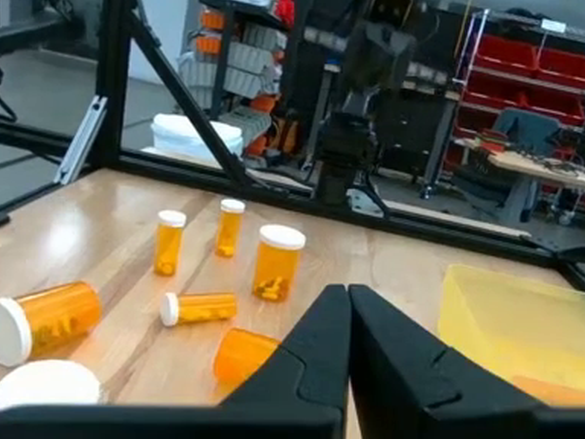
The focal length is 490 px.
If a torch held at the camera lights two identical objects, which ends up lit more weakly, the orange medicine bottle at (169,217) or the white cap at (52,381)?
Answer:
the orange medicine bottle
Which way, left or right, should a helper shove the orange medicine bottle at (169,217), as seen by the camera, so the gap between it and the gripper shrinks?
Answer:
right
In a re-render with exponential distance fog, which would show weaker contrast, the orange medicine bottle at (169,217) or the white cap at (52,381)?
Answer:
the orange medicine bottle
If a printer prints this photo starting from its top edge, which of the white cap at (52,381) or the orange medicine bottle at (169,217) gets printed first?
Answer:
the orange medicine bottle
